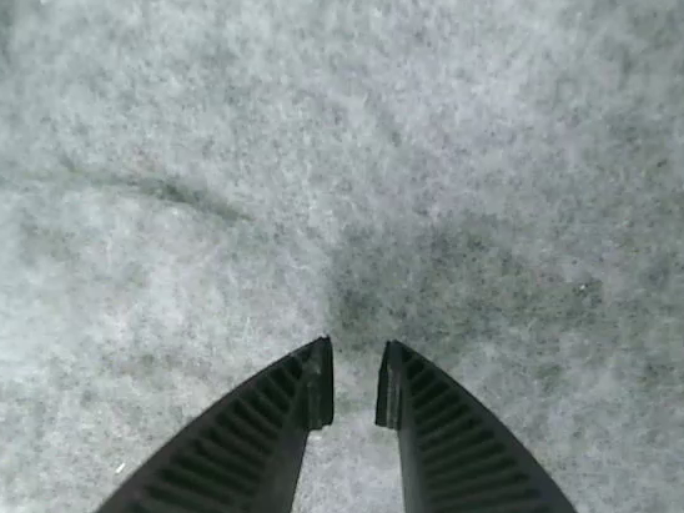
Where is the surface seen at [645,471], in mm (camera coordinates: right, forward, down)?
(72, 128, 51)

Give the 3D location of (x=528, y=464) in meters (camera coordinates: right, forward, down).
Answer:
(0.029, 0.085, 0.032)

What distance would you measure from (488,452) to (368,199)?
5.8 cm

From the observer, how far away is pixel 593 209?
0.12 metres

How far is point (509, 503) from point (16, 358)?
0.12 meters

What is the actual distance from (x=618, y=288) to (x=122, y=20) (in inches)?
4.69

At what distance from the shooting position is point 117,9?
0.390 feet

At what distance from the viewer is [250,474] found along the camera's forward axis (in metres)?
0.09

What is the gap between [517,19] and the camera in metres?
0.11

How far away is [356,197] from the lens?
0.12 metres

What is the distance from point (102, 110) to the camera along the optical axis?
12.4 centimetres

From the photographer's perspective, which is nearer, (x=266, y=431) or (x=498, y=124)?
(x=266, y=431)

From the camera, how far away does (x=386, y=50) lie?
0.380 ft

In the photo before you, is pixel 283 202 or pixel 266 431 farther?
pixel 283 202

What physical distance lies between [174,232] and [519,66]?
8.1 centimetres

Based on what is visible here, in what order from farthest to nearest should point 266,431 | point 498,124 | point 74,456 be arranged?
point 74,456, point 498,124, point 266,431

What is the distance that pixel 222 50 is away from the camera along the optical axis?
0.12m

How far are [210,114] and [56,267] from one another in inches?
1.94

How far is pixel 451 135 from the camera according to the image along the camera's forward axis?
0.12 m

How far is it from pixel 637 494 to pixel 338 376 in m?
0.08

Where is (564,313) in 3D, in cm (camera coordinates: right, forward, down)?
(5.0, 12.3, 1.3)

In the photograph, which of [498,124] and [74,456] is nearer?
[498,124]

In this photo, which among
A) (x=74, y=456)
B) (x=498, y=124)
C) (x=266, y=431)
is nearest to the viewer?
(x=266, y=431)
